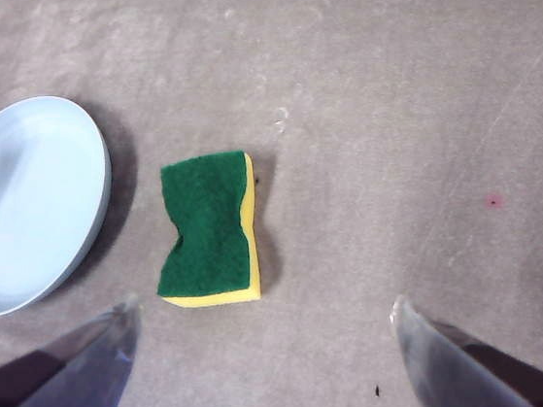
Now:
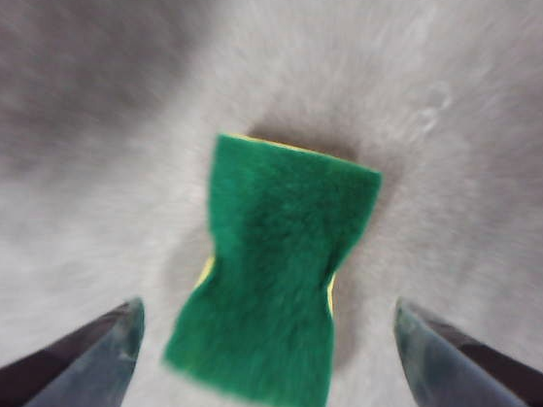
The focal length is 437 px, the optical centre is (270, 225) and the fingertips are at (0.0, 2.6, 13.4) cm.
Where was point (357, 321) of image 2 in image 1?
[277, 247]
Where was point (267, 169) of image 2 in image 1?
[186, 173]
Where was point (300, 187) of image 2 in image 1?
[204, 174]
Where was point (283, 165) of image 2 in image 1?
[193, 167]
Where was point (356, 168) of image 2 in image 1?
[230, 152]
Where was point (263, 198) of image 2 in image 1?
[189, 188]
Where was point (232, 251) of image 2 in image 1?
[184, 224]
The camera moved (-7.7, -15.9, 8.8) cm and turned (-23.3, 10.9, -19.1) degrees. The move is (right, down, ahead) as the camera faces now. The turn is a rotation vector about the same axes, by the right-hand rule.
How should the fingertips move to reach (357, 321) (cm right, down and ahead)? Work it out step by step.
Match in image 1: (277, 247)
Lens distortion: small
With the camera's turn undone = (277, 247) rotated by (23.3, -10.9, 19.1) degrees = (214, 51)
Parallax in y = 51 - 321 = -270 px
Pixels from centre = 51 - 225 = -174 px
Depth = (focal length × move down - pixels from centre × move ahead) / parallax = (437 × (-15.9) - (-174) × 8.8) / (-270) = (-6948.3 - (-1531.2)) / (-270) = -5417.1 / (-270) = 20.1 cm
Right of the camera = (x - centre x) × depth / focal length = (357 - 270) × 20.1 / 437 = 4.0 cm
Down from the camera = (y - centre y) × depth / focal length = (321 - 225) × 20.1 / 437 = 4.4 cm
Offset = (right, down, depth) - fingertips = (4.0, 4.4, 20.1) - (0.0, 2.6, 13.4) = (4.0, 1.8, 6.7) cm
Between the fingers? no
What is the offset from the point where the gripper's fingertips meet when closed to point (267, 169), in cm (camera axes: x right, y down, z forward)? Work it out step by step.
Match in image 1: (186, 173)
Lens distortion: small
With the camera's turn undone = (186, 173) rotated by (23.3, -10.9, 19.1) degrees = (135, -83)
Parallax in y = -83 - 169 = -252 px
Pixels from centre = -83 - 225 = -308 px
Depth = (focal length × move down - pixels from centre × move ahead) / parallax = (437 × (-15.9) - (-308) × 8.8) / (-252) = (-6948.3 - (-2710.4)) / (-252) = -4237.9 / (-252) = 16.8 cm
Right of the camera = (x - centre x) × depth / focal length = (267 - 270) × 16.8 / 437 = -0.1 cm
Down from the camera = (y - centre y) × depth / focal length = (169 - 225) × 16.8 / 437 = -2.2 cm
Offset = (right, down, depth) - fingertips = (-0.1, -2.2, 16.8) - (0.0, 2.6, 13.4) = (-0.1, -4.8, 3.4) cm
Between the fingers? no
